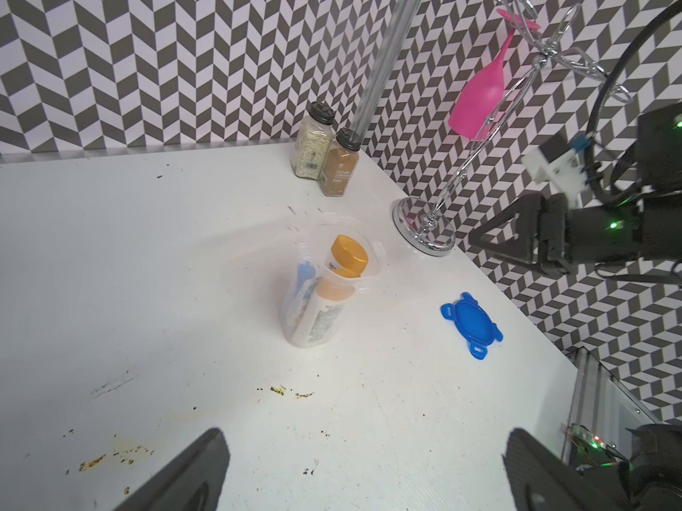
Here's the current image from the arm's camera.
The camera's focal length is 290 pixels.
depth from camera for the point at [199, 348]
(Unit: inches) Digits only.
11.7
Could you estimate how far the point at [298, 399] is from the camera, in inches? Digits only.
11.9
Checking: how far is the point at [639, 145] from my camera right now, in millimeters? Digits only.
244
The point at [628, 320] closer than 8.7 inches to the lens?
No
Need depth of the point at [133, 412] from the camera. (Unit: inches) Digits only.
9.7
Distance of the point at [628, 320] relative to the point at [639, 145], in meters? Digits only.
0.467
